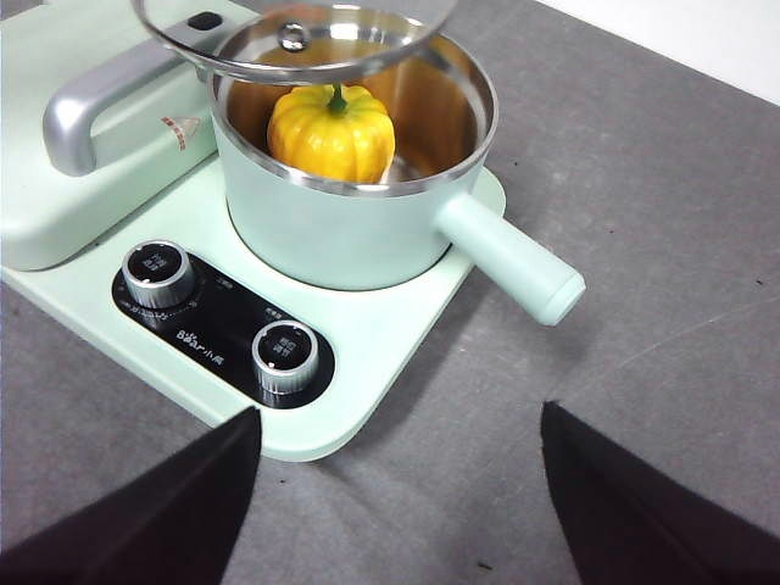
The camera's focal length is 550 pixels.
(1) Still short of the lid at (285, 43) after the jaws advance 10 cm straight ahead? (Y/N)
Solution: Y.
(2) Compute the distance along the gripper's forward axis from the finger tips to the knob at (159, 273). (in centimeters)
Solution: 16.9 cm.
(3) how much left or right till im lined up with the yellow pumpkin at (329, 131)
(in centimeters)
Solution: Left 4.2 cm.
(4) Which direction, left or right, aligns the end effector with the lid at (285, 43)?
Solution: Left.
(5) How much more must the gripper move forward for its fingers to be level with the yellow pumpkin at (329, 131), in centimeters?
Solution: 23.7 cm.
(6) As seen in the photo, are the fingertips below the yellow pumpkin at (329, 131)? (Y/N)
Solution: Y.
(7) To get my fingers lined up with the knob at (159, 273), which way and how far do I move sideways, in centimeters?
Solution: Left 12.7 cm.
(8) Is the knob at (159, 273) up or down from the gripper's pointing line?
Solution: Down.
